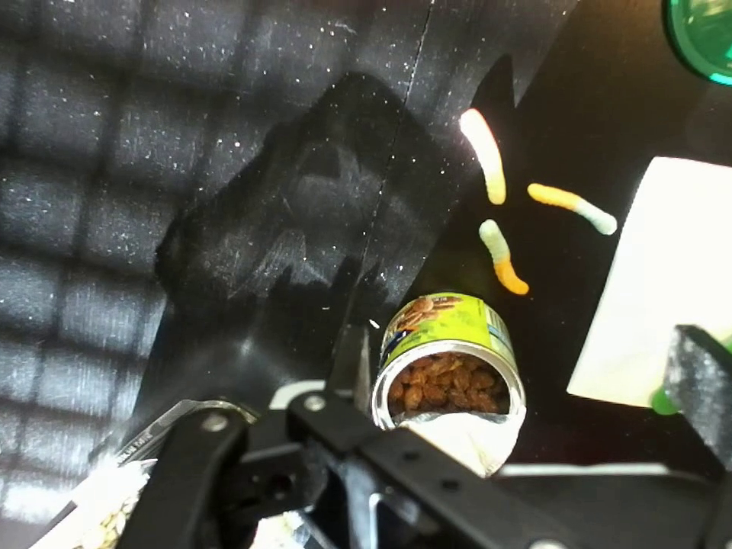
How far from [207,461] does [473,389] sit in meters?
0.252

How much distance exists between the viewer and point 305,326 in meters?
0.373

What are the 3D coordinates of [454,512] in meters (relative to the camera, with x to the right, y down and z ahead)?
(0.012, 0.033, 0.076)

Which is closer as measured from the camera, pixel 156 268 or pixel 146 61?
pixel 146 61

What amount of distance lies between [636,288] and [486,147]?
0.129 metres

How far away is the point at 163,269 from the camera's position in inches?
14.53

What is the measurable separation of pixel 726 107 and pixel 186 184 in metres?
0.306

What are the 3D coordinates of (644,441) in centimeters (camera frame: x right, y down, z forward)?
(19.6, 11.7, 37.7)

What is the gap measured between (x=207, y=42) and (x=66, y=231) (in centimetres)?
15.1

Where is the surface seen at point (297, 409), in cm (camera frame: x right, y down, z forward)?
(-1.4, 2.7, 11.4)

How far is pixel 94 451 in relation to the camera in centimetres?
43.8

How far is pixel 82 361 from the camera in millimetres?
406

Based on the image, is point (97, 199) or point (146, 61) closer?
point (146, 61)

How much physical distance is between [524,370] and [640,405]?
85 mm

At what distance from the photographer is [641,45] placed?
278mm

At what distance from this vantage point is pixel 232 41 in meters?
0.307

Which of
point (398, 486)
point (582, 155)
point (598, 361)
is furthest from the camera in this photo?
point (598, 361)

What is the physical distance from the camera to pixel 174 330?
38.7cm

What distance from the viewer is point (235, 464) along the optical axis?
103mm

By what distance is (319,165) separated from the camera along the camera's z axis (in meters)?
0.328

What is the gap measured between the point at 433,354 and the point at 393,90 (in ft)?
0.495

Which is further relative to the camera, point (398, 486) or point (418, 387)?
point (418, 387)

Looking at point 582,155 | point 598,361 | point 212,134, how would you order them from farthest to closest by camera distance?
point 598,361, point 212,134, point 582,155
